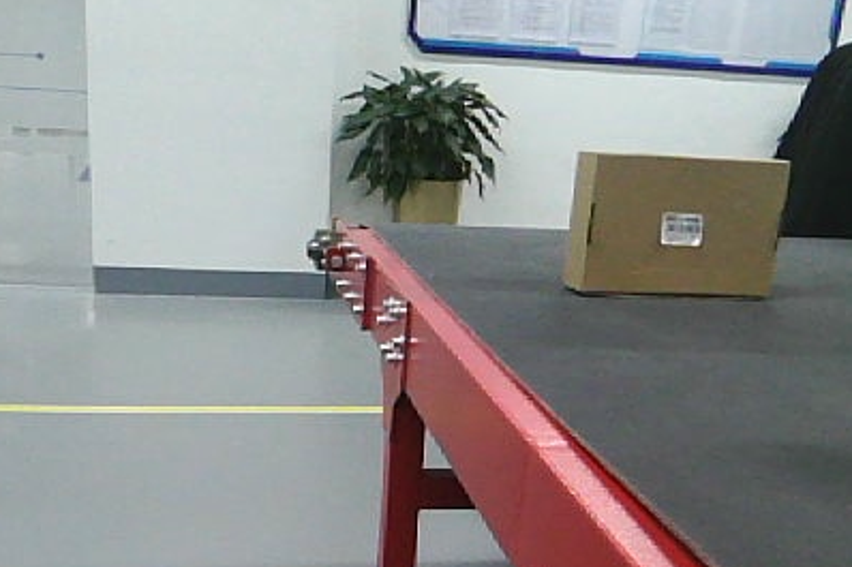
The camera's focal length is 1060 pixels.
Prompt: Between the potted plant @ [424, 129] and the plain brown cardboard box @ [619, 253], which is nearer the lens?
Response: the plain brown cardboard box

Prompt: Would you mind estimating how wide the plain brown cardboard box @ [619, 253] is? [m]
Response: 0.135 m

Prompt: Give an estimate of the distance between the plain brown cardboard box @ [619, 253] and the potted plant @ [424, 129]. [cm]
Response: 327.4 cm

